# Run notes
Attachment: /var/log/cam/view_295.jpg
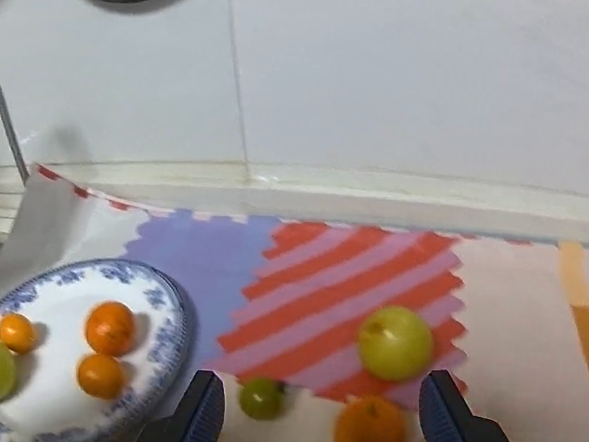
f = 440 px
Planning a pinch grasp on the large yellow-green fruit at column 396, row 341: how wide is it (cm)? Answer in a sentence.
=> I'd say 4.9 cm.
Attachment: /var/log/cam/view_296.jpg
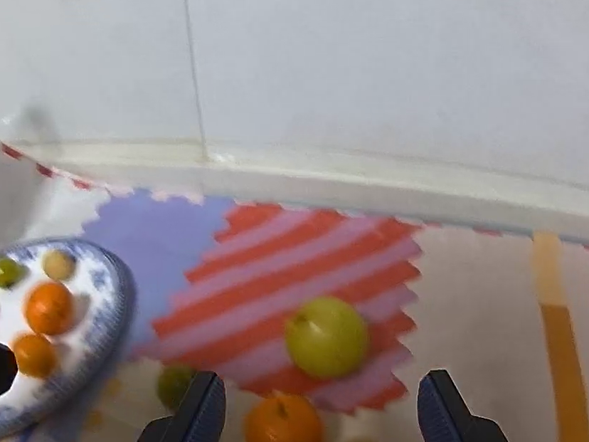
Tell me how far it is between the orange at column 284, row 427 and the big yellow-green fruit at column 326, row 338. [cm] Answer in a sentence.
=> That's roughly 5.7 cm.
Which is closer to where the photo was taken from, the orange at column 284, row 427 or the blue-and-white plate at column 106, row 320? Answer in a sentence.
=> That would be the orange.
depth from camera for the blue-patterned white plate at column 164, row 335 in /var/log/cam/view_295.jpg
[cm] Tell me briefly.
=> About 31.3 cm from the camera.
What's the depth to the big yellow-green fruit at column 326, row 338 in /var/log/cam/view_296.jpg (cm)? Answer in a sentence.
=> The depth is 24.0 cm.
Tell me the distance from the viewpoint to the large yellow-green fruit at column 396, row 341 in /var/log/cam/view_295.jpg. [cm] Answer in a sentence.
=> Its depth is about 26.2 cm.
